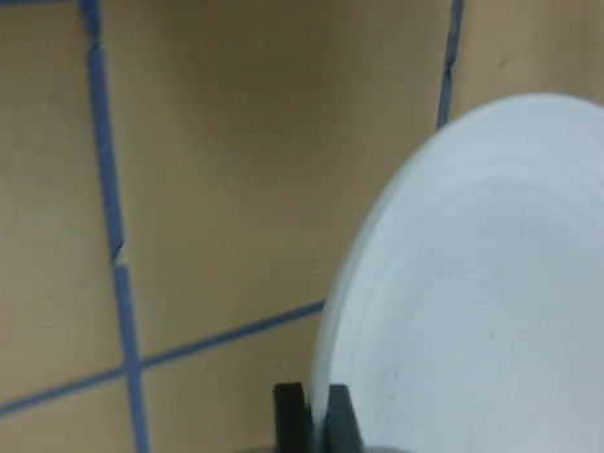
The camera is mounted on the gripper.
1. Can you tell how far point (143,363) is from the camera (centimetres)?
Roughly 40.0 centimetres
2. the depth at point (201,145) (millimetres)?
Roughly 352 millimetres
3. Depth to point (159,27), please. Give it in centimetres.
Roughly 31.0 centimetres
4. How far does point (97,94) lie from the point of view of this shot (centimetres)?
Roughly 30.9 centimetres
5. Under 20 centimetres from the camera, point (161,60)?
Nope
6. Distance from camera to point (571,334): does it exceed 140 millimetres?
Yep
